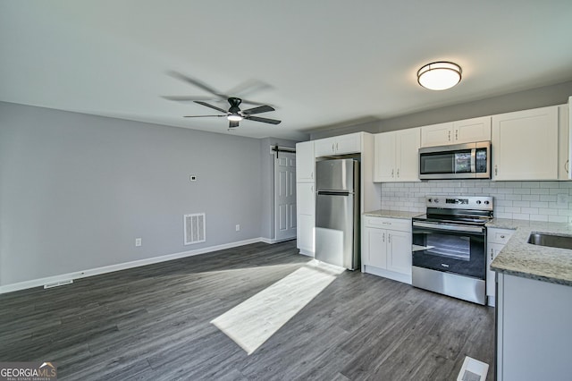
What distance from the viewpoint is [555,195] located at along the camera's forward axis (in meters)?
2.83

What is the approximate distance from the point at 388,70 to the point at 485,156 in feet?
5.36

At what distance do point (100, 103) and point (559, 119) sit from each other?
212 inches

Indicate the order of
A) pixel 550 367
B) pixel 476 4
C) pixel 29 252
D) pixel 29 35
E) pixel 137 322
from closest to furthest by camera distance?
pixel 550 367 < pixel 476 4 < pixel 29 35 < pixel 137 322 < pixel 29 252

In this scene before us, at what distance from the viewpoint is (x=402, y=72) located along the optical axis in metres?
2.55

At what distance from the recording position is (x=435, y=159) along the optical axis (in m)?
3.35

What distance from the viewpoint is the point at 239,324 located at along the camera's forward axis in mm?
2512

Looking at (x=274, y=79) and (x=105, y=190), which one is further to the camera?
(x=105, y=190)

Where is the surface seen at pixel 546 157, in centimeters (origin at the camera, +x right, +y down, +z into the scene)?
(277, -35, 268)

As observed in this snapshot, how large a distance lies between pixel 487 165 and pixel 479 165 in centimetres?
8

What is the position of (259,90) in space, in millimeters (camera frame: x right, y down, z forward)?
(-315, -1192, 3018)

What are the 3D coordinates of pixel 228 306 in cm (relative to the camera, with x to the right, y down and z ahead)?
(-66, 132, 288)

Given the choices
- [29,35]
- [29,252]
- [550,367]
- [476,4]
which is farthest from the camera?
[29,252]

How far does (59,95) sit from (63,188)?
1.37 metres

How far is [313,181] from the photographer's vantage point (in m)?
4.79

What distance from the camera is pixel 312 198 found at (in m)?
4.82

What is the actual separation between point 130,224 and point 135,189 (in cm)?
59

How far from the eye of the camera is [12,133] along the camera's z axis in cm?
335

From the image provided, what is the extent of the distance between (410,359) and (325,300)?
1.14 meters

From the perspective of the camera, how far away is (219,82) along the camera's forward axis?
109 inches

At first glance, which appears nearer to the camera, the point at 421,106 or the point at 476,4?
the point at 476,4

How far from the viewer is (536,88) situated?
2951mm
